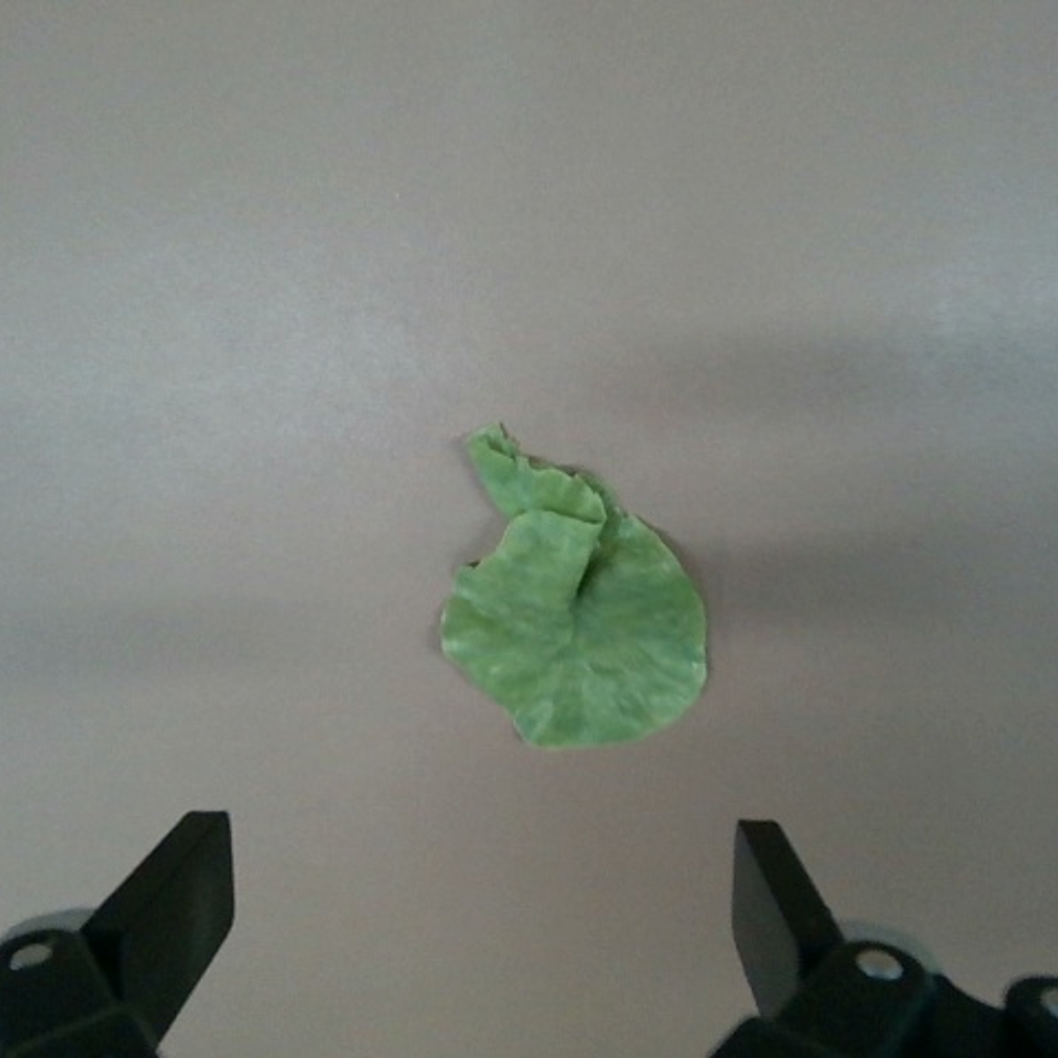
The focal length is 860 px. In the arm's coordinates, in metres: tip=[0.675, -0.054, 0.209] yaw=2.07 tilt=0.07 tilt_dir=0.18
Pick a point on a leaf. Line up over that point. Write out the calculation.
Leaf: at (578, 622)
Spot straight below the gripper: (524, 610)
Offset right in the image ≈ 0.023 m
Offset up in the image ≈ -0.007 m
Image right, in the arm's axes = (cos(yaw), sin(yaw)) = (cos(2.07), sin(2.07)) = (-0.479, 0.878)
Image up, in the arm's axes = (-sin(yaw), cos(yaw)) = (-0.878, -0.479)
Move = offset right × image right + offset up × image up = 0.023 × (-0.479, 0.878) + (-0.007) × (-0.878, -0.479) = (-0.005, 0.024) m
Goal = tip + move = (0.675, -0.054) + (-0.005, 0.024) = (0.670, -0.030) m
Length of the move = √((-0.005)² + 0.024²) = 0.025 m
Lined up already (within 0.02 m)? 0.025 ≥ 0.02, so no
